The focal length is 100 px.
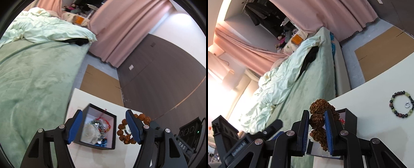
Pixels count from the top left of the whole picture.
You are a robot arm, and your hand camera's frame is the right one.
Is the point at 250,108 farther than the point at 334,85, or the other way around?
the point at 250,108

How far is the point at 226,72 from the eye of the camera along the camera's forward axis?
1.833 m

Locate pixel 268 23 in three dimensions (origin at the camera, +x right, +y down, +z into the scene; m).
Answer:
(-0.870, -1.224, 1.754)

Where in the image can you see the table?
[399,139]

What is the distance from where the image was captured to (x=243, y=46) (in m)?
1.731

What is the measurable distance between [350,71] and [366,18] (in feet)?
2.983

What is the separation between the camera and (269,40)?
7.273 feet

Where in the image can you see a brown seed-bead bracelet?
(317,120)

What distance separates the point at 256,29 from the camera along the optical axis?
6.640 feet

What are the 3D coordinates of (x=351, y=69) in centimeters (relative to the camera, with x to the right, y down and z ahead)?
(44.7, -16.5, 108.4)

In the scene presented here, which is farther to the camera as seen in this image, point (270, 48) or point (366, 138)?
point (270, 48)

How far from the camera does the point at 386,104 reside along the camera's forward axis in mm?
197

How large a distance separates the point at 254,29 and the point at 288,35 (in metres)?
0.878

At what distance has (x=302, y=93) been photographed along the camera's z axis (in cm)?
58.0

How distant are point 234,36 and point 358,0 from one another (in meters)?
2.363

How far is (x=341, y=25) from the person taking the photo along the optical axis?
1.318m

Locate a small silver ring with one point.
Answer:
(406, 105)

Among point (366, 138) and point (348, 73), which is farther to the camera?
point (348, 73)

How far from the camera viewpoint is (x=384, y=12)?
818mm

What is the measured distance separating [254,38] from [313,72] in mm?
1999
